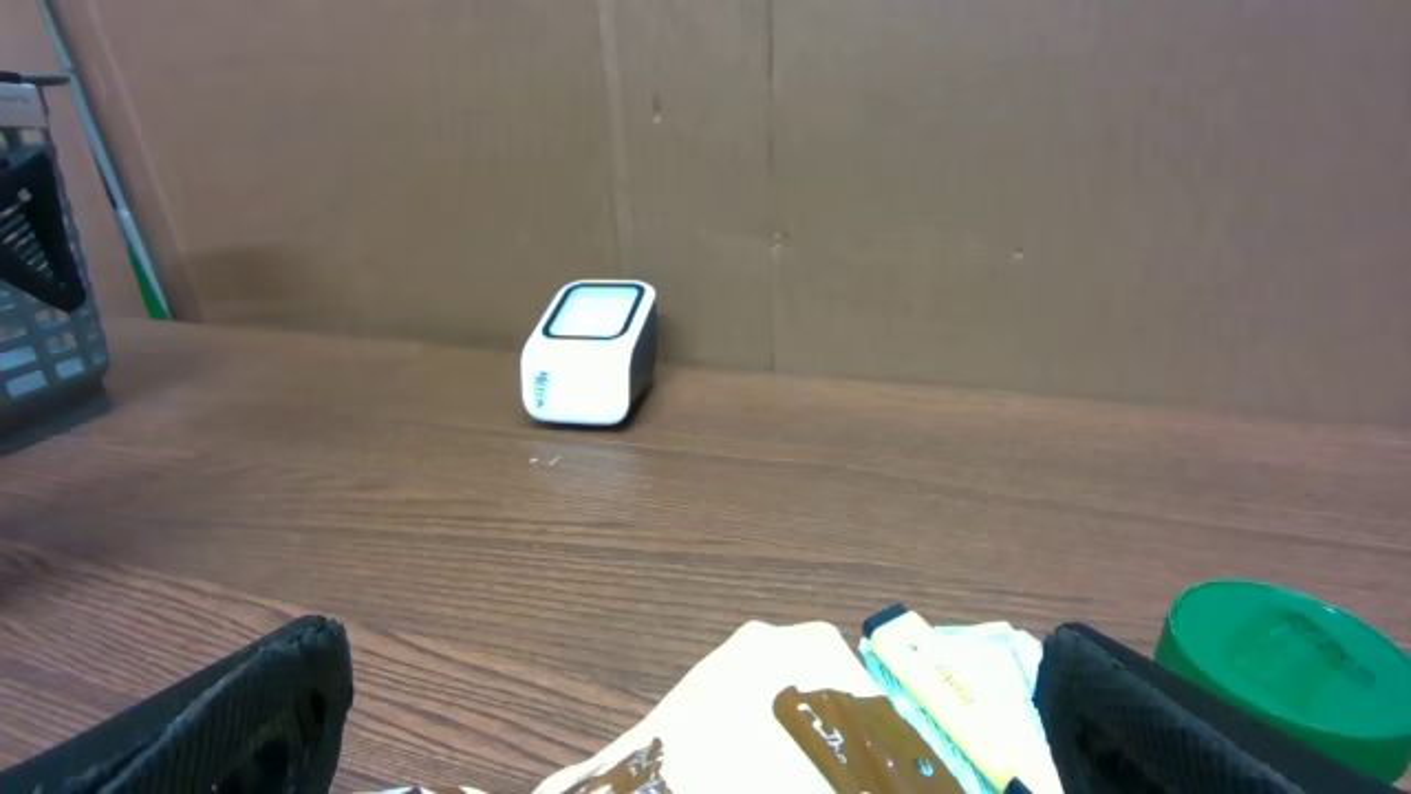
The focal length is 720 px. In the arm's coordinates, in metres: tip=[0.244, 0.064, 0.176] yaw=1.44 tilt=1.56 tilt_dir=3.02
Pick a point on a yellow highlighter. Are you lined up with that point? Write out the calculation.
Yellow highlighter: at (1006, 750)
Going straight down, the gripper lands: below the picture
Gap right in the picture ≈ 0.102 m
Gap up in the picture ≈ 0.105 m
Picture right, in the arm's axes = (cos(yaw), sin(yaw)) = (cos(1.44), sin(1.44)) = (0.130, 0.991)
Picture up, in the arm's axes = (-sin(yaw), cos(yaw)) = (-0.991, 0.130)
Move = gap right · picture right + gap up · picture up = 0.102 · (0.130, 0.991) + 0.105 · (-0.991, 0.130) = (-0.091, 0.115) m
Target = tip + move = (0.244, 0.064) + (-0.091, 0.115) = (0.153, 0.179) m
Length of the move = √((-0.091)² + 0.115²) = 0.147 m
Lined up (within 0.02 m)? 0.147 ≥ 0.02, so no
